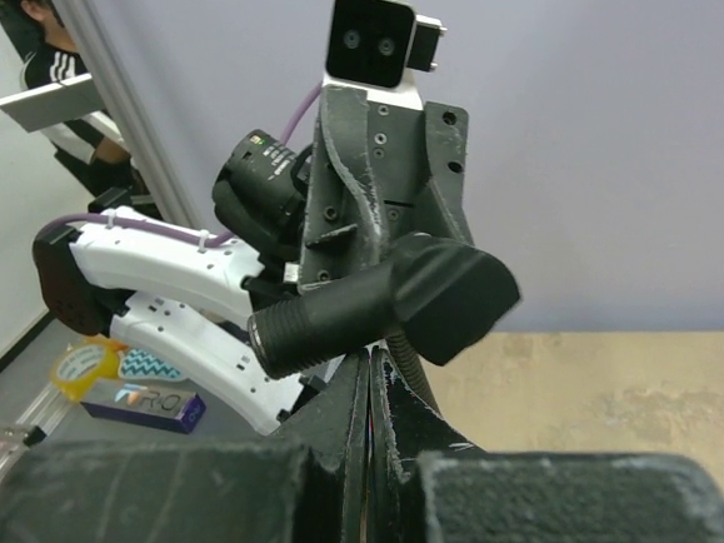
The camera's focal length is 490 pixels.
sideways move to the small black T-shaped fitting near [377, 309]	0.2cm right
